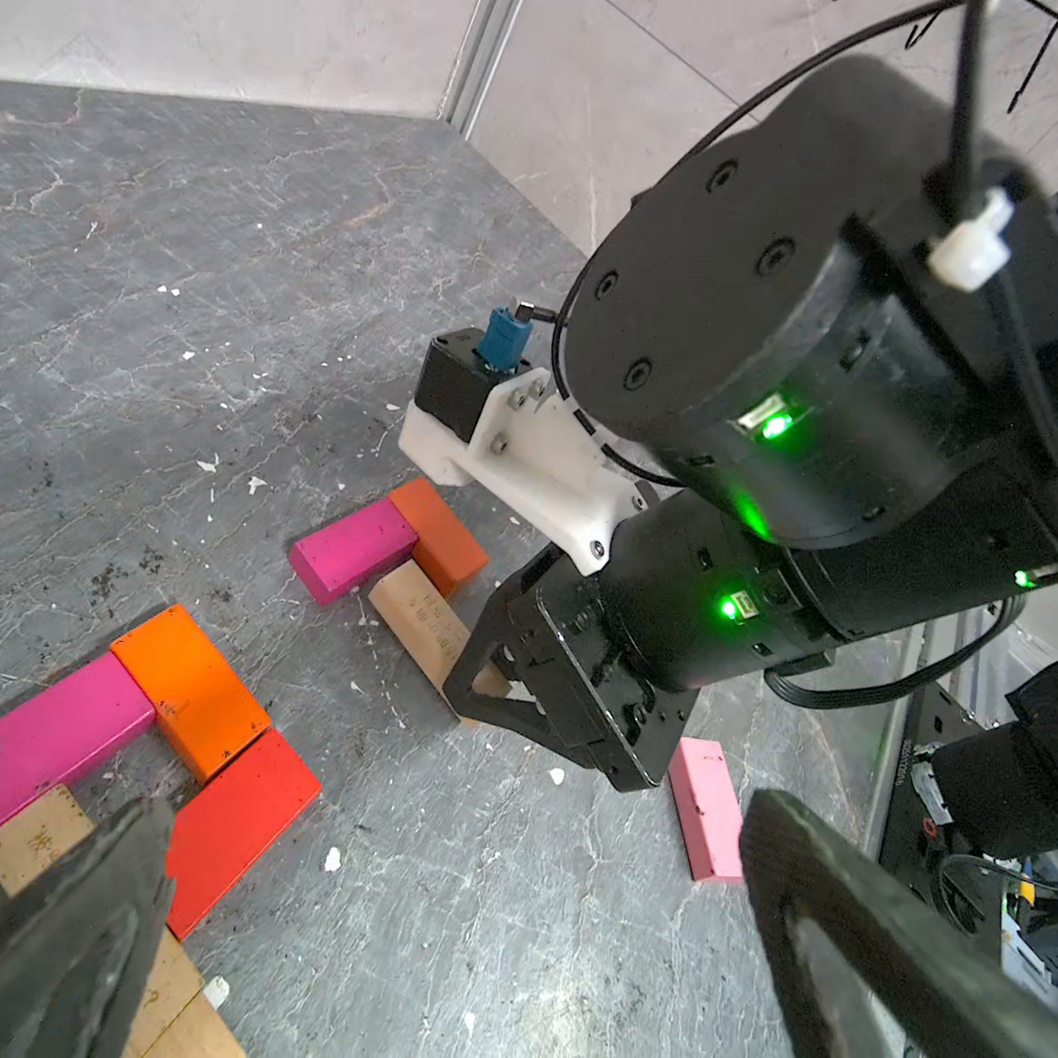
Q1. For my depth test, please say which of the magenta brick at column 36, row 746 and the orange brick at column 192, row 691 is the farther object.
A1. the orange brick

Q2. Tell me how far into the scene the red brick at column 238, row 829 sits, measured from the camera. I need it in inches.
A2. 7.8 in

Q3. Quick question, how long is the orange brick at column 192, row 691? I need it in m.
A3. 0.058 m

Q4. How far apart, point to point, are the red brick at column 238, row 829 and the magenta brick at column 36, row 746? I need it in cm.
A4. 6.8 cm

